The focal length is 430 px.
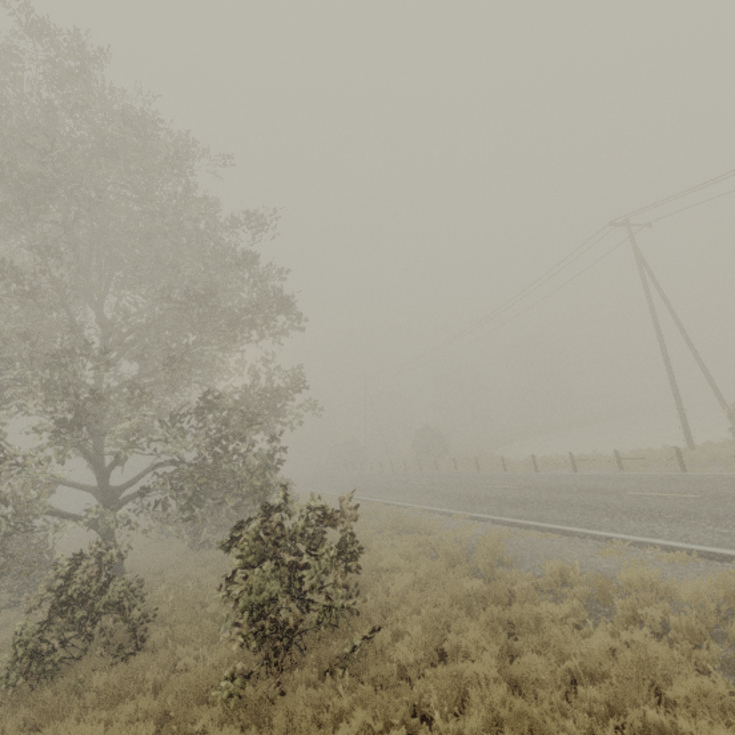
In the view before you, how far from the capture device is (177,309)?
14.2 m

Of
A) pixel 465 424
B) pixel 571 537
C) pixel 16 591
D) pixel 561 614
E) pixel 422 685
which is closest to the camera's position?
pixel 422 685

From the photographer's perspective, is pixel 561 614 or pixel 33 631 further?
pixel 33 631

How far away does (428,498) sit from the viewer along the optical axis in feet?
69.8

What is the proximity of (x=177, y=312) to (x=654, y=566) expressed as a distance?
15.3 metres

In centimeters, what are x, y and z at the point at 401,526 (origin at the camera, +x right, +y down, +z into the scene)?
(125, 610, 1637)

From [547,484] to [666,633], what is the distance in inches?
489

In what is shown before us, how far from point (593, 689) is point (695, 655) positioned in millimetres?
1675

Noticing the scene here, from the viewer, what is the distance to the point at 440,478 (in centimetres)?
2728

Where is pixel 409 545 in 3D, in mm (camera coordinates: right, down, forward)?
(1218, 5319, 12800)

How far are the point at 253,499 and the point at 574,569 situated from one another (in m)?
8.85

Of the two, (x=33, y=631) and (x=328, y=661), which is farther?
(x=33, y=631)

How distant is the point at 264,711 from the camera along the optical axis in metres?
6.44

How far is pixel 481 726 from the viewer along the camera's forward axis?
17.4 feet

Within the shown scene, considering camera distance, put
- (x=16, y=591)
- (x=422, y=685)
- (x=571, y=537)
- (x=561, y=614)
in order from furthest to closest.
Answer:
(x=16, y=591), (x=571, y=537), (x=561, y=614), (x=422, y=685)

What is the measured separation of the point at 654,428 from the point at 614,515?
31795mm

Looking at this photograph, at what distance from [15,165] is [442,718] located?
15.8m

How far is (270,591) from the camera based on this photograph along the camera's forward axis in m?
6.99

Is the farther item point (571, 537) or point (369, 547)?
point (369, 547)

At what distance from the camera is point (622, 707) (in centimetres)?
536

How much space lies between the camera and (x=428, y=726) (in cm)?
549

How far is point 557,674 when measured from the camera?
607 cm
